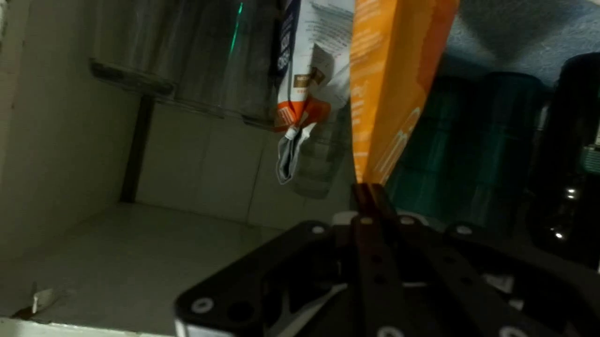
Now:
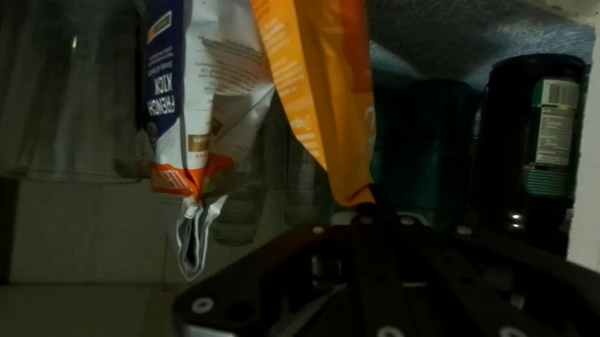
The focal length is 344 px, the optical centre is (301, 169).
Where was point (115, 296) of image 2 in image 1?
[211, 224]
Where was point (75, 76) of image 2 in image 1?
[235, 38]
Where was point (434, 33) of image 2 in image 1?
[517, 27]
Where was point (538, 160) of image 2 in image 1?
[597, 143]
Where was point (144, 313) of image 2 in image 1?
[236, 238]
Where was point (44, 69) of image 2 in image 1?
[216, 30]
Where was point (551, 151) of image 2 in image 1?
out of view
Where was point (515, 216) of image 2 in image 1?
[571, 190]
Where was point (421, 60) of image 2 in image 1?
[500, 52]
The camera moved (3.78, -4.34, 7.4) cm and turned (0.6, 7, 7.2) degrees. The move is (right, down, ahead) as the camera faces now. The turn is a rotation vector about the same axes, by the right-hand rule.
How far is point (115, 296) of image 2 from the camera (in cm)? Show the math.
Same point in image 1: (211, 224)
Lens distortion: small
Without the rotation = (211, 224) rotated by (-0.6, -7, -7.2) degrees = (173, 244)
Disparity in x = 173 - 115 = 58 px
Pixels from centre = 173 - 301 = -128 px
Depth = (focal length · move right - pixels from centre · move ahead) / disparity = (344 · 3.78 - (-128) · 7.4) / 58 = (1300.32 - (-947.2)) / 58 = 2247.52 / 58 = 38.8 cm
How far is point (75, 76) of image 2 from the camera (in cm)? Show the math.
Same point in image 1: (235, 38)
Lens distortion: small
Without the rotation = (235, 38) rotated by (-0.6, -7, -7.2) degrees = (174, 50)
Disparity in x = 174 - 75 = 99 px
Pixels from centre = 174 - 301 = -127 px
Depth = (focal length · move right - pixels from centre · move ahead) / disparity = (344 · 3.78 - (-127) · 7.4) / 99 = (1300.32 - (-939.8)) / 99 = 2240.12 / 99 = 22.6 cm
